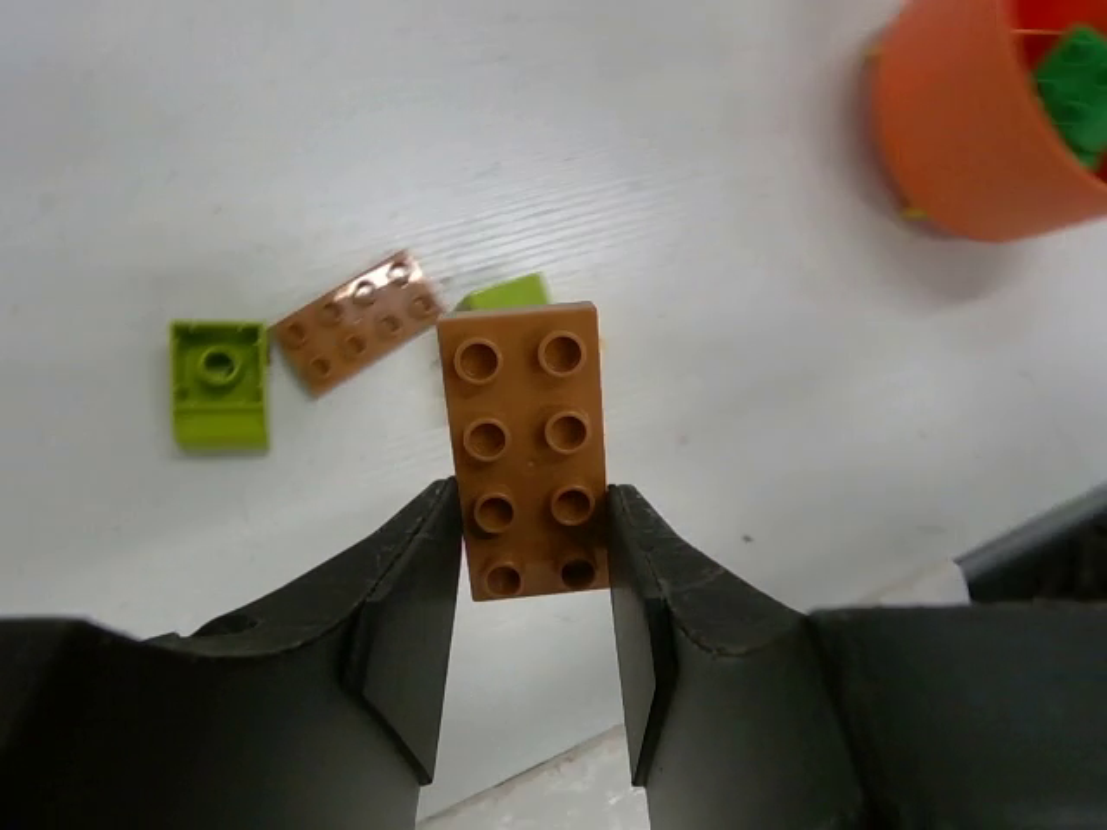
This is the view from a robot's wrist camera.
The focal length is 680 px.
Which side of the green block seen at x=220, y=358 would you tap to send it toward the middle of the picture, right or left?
Left.
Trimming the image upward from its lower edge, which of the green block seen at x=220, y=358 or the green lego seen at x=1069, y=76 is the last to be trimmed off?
The green lego.
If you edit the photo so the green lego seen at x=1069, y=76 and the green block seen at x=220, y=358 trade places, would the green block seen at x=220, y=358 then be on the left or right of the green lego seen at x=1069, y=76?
Right.
